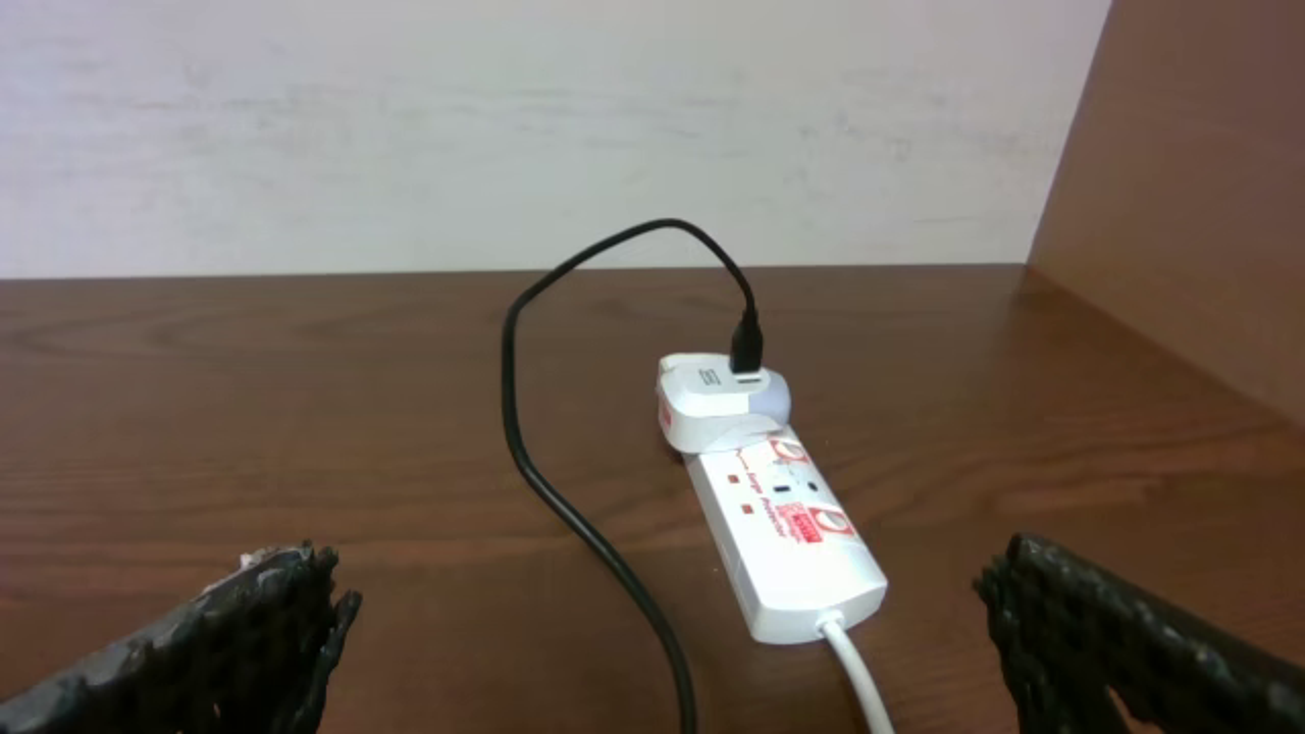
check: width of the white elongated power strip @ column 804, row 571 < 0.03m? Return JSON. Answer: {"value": false}
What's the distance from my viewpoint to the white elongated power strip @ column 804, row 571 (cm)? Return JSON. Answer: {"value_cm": 28.6}
